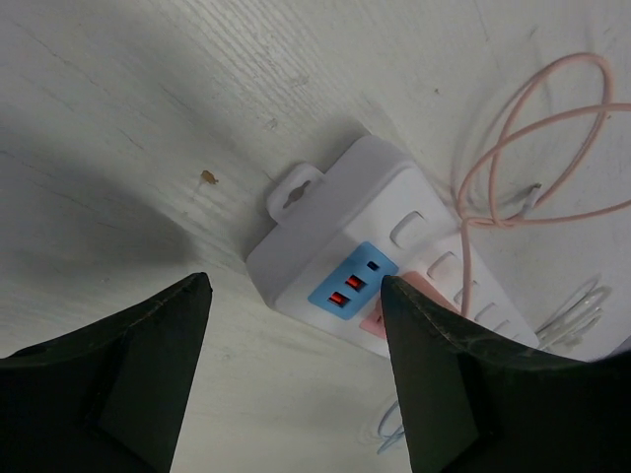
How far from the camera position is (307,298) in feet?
0.51

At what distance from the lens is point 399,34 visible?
141 millimetres

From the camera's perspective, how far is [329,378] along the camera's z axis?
0.27 meters

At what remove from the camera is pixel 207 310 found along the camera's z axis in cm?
14.9

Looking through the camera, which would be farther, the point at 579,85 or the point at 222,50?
the point at 579,85

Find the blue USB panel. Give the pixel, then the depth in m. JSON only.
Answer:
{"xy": [352, 284], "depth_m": 0.167}

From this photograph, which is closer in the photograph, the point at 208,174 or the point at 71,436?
the point at 71,436

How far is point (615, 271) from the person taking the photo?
1.433 feet

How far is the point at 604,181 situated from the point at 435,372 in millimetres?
291

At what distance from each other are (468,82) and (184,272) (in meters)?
0.15

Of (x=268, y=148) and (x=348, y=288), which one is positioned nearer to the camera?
(x=268, y=148)

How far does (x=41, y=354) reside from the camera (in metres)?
0.07

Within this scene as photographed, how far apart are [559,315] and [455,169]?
0.34 metres

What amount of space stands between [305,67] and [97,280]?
10.7cm

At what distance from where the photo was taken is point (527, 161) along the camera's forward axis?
0.743ft

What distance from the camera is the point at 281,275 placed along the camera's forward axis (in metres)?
0.15

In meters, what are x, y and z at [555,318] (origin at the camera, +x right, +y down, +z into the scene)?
(0.280, 0.089, 0.434)

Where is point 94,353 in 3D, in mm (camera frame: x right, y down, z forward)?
(-41, 22, 73)
